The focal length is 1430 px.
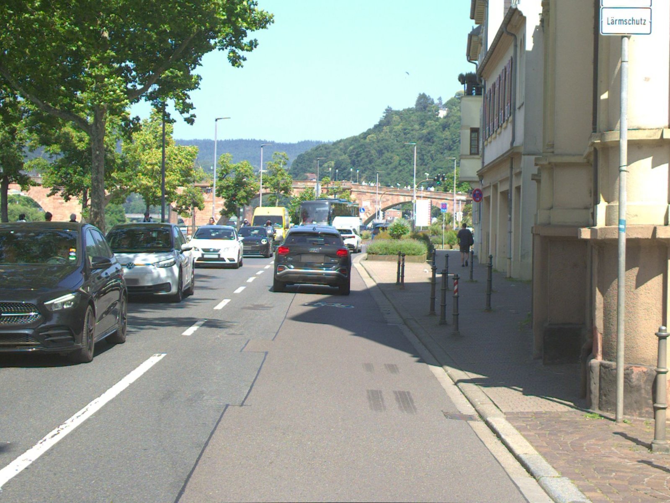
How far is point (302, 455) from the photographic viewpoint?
9.94m

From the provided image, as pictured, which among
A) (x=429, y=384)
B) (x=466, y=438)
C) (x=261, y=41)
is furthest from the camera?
(x=261, y=41)

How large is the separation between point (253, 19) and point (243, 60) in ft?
4.76

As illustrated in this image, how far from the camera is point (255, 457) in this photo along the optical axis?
32.0 ft

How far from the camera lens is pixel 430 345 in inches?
792

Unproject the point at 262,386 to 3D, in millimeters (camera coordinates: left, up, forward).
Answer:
(716, -1327, 14201)

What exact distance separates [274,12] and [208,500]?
3671 centimetres

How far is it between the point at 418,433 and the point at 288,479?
2573 mm

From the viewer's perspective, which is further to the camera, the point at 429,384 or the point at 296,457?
the point at 429,384

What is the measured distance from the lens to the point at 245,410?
12330mm

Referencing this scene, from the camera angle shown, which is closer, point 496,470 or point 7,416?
point 496,470

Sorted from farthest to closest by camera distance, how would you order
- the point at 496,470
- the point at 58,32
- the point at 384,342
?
the point at 58,32 → the point at 384,342 → the point at 496,470

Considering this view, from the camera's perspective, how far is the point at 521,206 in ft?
145

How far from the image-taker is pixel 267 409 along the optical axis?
12302 millimetres

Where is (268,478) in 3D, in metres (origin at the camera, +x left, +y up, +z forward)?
(0.42, -1.41, 8.96)

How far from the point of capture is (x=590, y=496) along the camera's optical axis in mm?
8541

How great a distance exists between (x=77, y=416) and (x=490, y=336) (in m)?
10.2

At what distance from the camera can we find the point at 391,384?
14.8m

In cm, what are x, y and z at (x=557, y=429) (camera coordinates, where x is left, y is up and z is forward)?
(-179, -142, 1153)

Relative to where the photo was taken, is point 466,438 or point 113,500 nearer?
point 113,500

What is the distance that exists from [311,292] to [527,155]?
13.2 meters

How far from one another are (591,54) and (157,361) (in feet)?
19.6

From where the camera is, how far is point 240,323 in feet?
74.1
